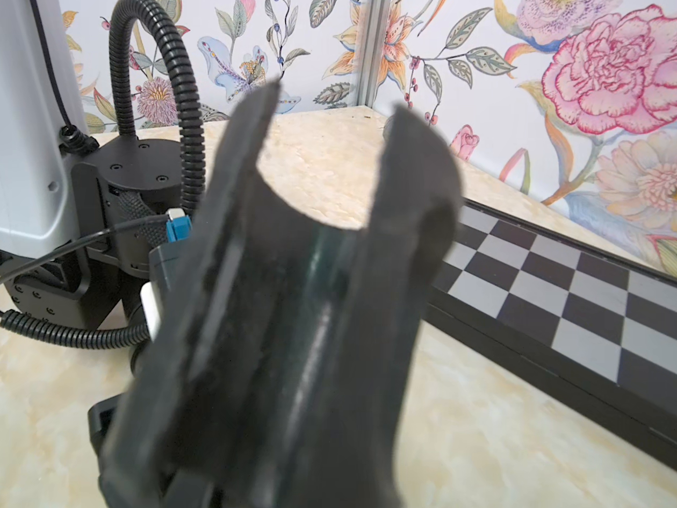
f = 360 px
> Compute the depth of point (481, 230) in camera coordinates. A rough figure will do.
approximately 384 millimetres
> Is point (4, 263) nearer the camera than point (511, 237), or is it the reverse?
point (4, 263)
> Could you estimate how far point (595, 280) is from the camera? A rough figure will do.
approximately 348 millimetres
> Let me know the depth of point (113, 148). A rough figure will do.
approximately 189 millimetres
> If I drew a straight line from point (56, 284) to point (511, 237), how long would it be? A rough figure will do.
approximately 380 millimetres
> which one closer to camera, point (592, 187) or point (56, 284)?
point (56, 284)
